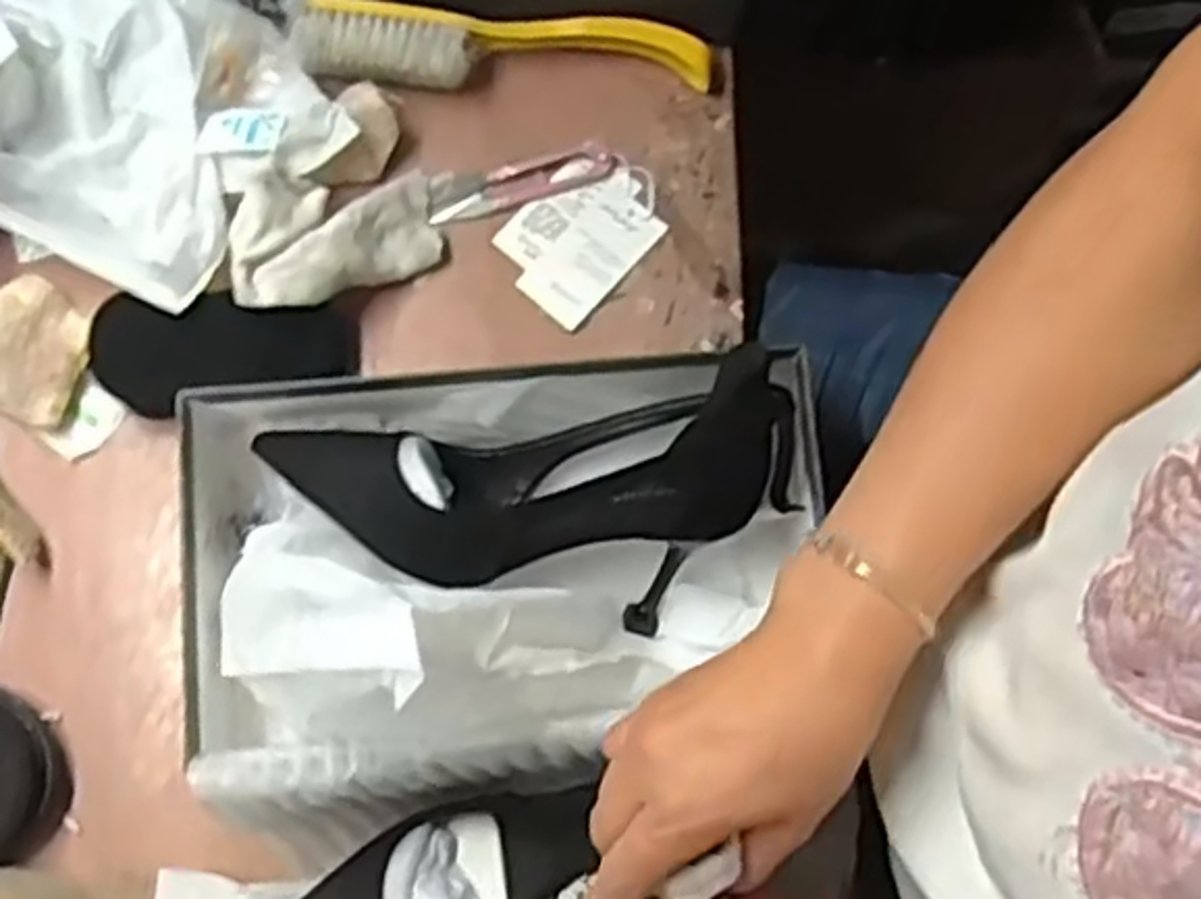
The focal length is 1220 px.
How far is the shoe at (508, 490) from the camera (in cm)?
58.4
